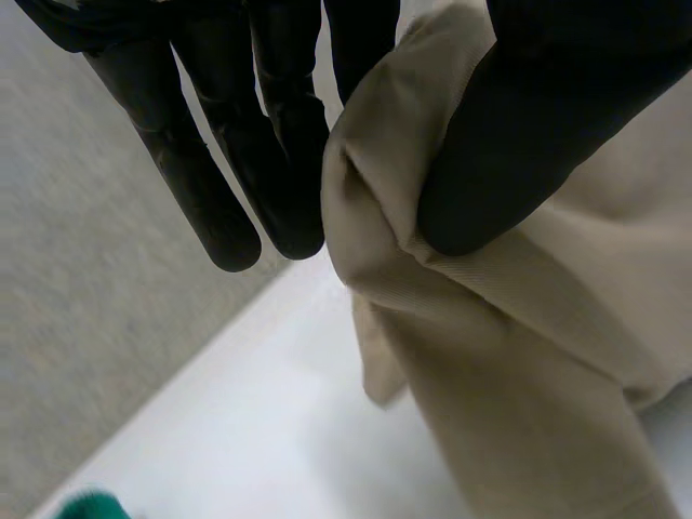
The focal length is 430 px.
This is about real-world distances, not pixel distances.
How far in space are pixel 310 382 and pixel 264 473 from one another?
85 millimetres

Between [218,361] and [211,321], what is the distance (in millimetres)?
116

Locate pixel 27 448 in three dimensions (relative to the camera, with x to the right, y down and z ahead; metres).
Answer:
(-0.429, 0.249, 0.566)

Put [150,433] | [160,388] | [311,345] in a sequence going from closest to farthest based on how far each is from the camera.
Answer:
[311,345] → [150,433] → [160,388]

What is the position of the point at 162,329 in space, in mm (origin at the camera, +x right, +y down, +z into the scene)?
(-277, 100, 637)

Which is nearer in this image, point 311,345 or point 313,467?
point 313,467

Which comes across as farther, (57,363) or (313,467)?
(57,363)

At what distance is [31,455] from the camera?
1.863 feet

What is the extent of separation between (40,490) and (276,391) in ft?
1.416

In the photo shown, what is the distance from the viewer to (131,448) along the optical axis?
1.737ft

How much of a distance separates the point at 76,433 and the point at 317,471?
0.483 meters

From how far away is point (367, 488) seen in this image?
249 mm

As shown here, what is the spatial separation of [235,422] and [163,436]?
143mm

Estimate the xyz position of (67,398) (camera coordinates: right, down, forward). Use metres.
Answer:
(-0.388, 0.188, 0.584)

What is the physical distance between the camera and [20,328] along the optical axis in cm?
55.5

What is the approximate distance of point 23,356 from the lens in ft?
1.832

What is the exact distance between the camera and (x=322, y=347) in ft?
1.363

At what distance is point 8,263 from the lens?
0.547 m

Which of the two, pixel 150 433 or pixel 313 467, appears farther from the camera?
pixel 150 433

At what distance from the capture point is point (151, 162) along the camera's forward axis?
2.036 ft

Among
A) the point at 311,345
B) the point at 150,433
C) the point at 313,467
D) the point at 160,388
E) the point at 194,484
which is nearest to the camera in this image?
the point at 313,467

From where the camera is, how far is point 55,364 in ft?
1.888

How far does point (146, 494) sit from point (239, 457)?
0.128 meters
